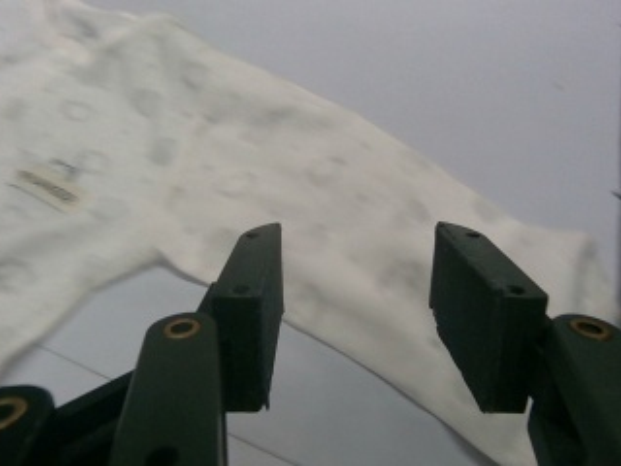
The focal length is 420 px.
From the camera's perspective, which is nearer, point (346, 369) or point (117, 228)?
point (346, 369)

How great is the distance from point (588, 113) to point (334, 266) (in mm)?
151

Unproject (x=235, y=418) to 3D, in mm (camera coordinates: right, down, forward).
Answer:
(-25, 62, 140)

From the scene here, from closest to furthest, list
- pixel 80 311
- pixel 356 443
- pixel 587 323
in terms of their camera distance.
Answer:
pixel 587 323 → pixel 356 443 → pixel 80 311

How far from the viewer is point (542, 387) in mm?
69

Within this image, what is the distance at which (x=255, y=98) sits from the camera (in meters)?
0.203

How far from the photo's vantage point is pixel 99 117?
21.3 centimetres

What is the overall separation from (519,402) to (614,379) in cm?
2.1

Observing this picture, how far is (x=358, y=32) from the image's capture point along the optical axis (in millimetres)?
246

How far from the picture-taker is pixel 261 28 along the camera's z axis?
252mm

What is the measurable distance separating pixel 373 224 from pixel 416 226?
1.8cm

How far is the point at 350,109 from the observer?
0.212 m

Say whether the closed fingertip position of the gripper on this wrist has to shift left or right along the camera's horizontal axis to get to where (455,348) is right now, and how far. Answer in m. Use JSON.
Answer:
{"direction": "right", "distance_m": 0.019}

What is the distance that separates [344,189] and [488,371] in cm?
12.0

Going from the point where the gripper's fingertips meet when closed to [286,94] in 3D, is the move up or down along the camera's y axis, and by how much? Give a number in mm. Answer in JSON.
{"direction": "up", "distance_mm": 76}

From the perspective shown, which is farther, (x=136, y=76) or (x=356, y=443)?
(x=136, y=76)

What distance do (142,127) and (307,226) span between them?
10.0 centimetres

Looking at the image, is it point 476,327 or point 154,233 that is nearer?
point 476,327

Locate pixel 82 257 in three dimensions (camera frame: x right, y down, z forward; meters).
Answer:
(-0.093, 0.010, 0.172)

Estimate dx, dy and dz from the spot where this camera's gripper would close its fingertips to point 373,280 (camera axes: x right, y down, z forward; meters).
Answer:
(0.013, 0.010, 0.050)

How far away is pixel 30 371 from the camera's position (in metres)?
0.152

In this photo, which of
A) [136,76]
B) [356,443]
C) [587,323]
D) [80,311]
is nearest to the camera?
[587,323]

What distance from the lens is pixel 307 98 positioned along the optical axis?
208 millimetres

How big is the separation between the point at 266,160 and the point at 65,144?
100 millimetres

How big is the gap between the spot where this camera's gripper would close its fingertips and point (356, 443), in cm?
6.3

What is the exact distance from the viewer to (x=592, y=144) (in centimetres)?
19.3

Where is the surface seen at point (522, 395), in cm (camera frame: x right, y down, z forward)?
(3.7, 2.9, 7.3)
